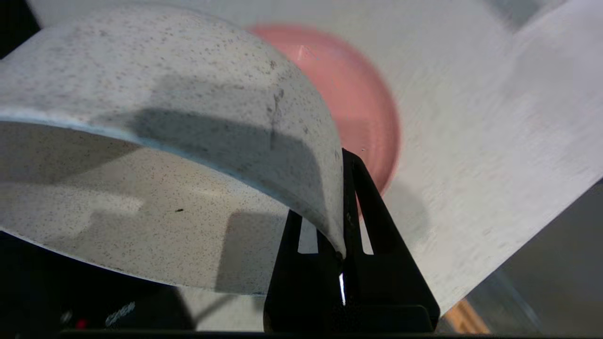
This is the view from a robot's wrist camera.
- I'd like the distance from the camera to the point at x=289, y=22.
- Looks like 30.1cm.
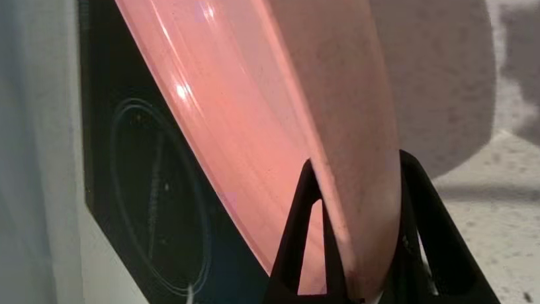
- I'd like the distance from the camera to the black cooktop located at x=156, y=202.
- Looks like 43.3cm.
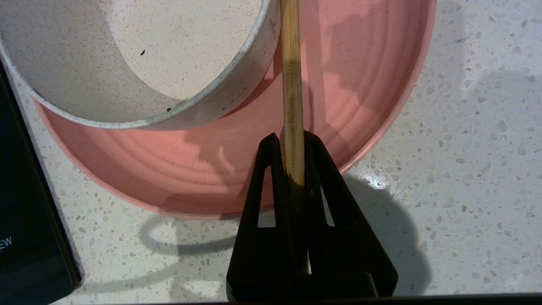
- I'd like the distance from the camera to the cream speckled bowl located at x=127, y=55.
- Looks like 15.9cm.
